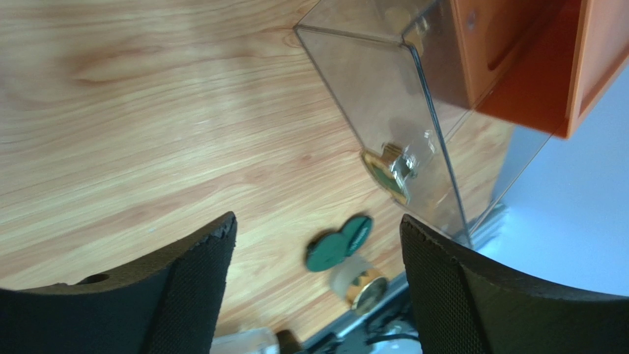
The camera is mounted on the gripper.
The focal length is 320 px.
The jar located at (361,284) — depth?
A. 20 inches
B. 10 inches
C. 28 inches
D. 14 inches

D.

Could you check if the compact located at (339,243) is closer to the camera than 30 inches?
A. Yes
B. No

A.

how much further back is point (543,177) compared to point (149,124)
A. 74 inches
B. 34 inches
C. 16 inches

C.

